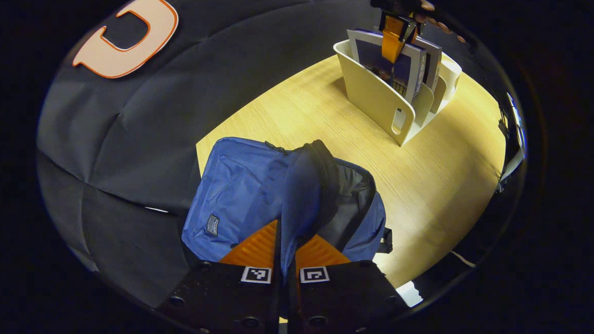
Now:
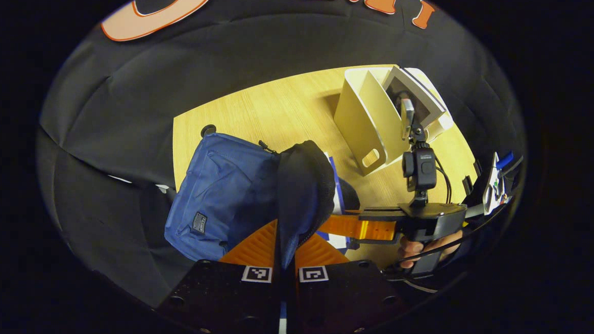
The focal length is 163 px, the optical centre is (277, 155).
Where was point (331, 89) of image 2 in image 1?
[336, 74]
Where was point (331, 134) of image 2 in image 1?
[351, 113]
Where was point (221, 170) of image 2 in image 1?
[232, 172]
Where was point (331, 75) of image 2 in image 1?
[331, 62]
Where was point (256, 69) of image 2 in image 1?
[256, 76]
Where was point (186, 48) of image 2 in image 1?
[182, 74]
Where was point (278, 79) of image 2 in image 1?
[282, 80]
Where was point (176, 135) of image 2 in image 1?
[200, 158]
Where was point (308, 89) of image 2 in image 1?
[314, 80]
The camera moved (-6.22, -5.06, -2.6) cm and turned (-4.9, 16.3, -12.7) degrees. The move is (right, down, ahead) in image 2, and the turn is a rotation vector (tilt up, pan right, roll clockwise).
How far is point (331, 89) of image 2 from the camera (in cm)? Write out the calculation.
Match in image 1: (336, 74)
Lens distortion: too large to triangulate
Depth: about 52.0 cm
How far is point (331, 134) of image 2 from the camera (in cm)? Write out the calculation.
Match in image 1: (351, 113)
Lens distortion: too large to triangulate
Depth: about 44.9 cm
